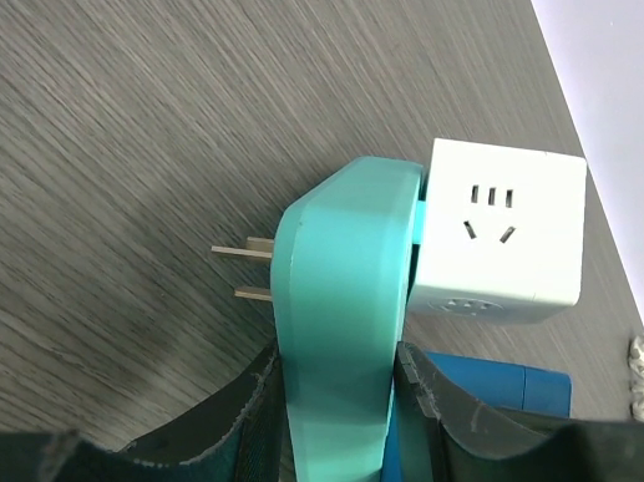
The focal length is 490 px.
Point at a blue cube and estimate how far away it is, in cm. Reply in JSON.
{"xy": [491, 387], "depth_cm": 17.4}
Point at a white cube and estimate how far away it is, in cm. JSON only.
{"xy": [497, 233], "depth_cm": 17.5}
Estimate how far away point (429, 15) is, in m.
0.292
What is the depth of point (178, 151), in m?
0.169
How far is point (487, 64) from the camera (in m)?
0.346
